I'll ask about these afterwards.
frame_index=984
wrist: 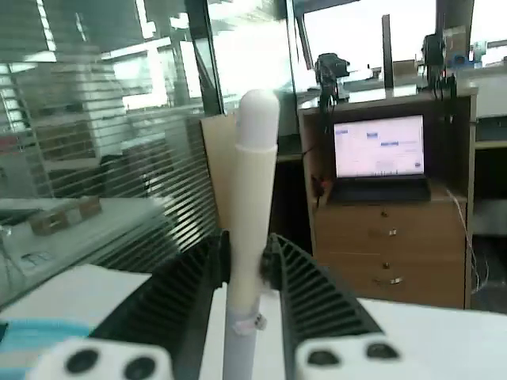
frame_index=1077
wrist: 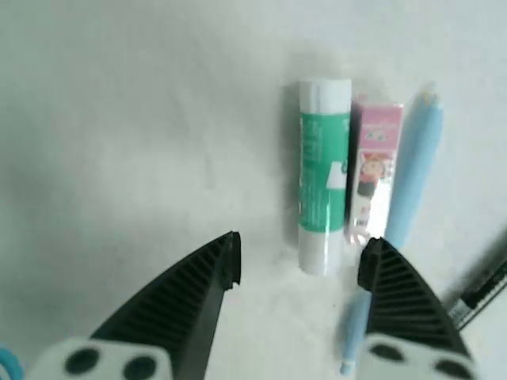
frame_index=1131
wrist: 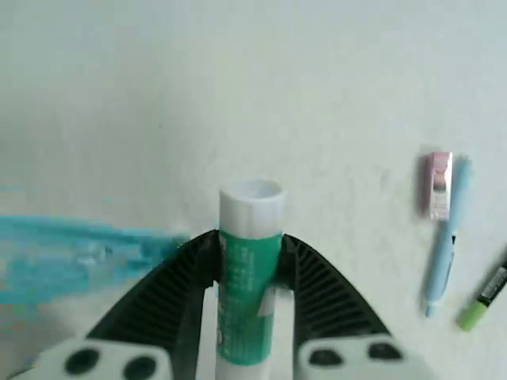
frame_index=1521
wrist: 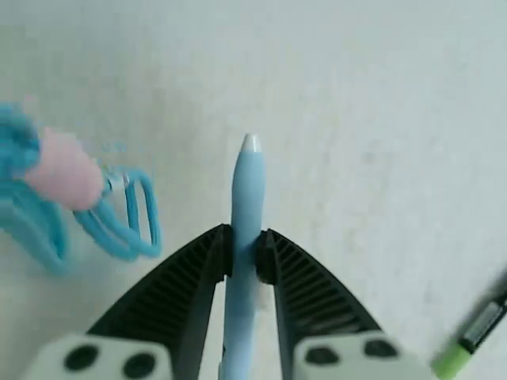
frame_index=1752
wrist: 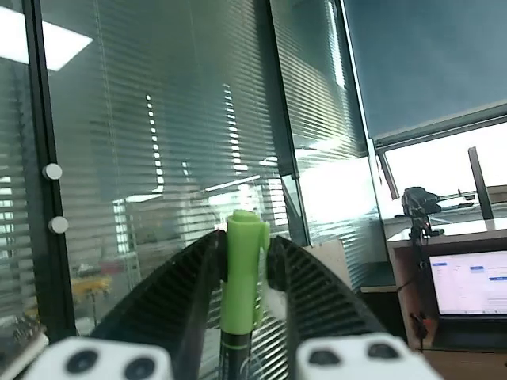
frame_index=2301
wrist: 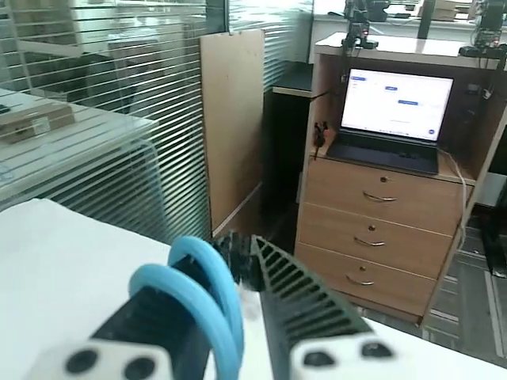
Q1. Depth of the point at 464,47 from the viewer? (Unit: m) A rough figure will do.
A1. 0.92

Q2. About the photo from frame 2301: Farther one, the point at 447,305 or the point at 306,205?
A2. point at 447,305

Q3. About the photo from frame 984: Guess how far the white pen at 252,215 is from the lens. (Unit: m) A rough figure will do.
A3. 0.12

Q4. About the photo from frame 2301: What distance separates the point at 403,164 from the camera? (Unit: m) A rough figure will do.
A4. 1.10

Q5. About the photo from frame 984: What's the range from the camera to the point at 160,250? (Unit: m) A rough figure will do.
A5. 1.06

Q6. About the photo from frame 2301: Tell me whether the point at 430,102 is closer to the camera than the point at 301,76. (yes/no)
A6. yes

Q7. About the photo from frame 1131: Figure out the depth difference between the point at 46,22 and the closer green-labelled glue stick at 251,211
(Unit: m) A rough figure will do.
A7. 0.25

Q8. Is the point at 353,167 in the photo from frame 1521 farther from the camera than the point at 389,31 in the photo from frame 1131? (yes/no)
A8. no

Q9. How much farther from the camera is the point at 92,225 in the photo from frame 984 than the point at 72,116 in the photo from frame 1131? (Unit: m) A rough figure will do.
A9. 0.52

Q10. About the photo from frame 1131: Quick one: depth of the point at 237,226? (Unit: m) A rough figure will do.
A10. 0.12

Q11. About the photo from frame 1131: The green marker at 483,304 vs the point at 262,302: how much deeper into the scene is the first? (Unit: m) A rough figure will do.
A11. 0.16

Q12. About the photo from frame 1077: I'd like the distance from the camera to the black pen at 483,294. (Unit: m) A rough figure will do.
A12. 0.18

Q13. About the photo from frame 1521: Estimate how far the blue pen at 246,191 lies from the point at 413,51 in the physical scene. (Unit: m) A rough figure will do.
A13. 0.19

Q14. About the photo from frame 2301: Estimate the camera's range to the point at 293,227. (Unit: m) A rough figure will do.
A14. 1.83

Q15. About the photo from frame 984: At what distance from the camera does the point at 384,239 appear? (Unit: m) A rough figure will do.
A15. 1.23

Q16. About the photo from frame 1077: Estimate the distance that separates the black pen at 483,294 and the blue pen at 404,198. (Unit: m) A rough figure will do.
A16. 0.07

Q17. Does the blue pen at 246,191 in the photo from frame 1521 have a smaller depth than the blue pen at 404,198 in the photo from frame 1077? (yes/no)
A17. yes

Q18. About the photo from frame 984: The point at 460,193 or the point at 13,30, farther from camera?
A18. point at 460,193

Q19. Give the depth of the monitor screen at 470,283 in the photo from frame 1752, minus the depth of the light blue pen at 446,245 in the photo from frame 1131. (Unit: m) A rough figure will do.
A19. 0.93

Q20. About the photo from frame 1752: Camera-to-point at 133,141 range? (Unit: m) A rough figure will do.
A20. 0.86

